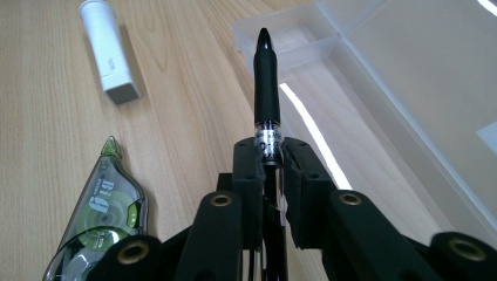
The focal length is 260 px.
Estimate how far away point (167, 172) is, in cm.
16.0
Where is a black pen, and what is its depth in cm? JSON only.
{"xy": [267, 135], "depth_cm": 9.6}
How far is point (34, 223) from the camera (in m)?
0.146
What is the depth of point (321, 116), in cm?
18.0
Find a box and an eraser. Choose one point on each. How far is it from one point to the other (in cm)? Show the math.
Box: pixel (380, 47), depth: about 18.7 cm
Eraser: pixel (97, 13), depth: about 19.3 cm
Gap across the image: about 21.5 cm
Depth gap = 19.3 - 18.7 = 0.6 cm
Total distance = sqrt(gap across the image^2 + depth gap^2) = sqrt(21.5^2 + 0.6^2) = 21.5 cm
